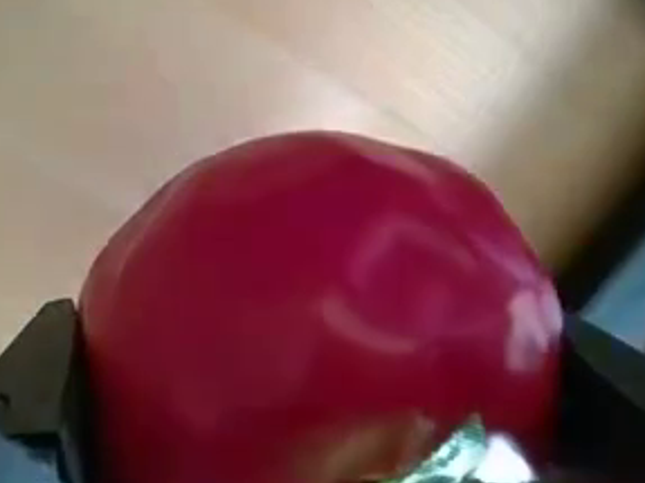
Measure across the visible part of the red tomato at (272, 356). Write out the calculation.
Physical span ≈ 5.5 cm
Opposite edges: (98, 445), (517, 233)
Span in pixels = sqrt((517 - 98)^2 + (445 - 233)^2) = 470 px
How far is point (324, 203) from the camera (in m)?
0.082
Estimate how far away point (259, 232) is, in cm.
8.0
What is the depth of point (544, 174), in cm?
19.2
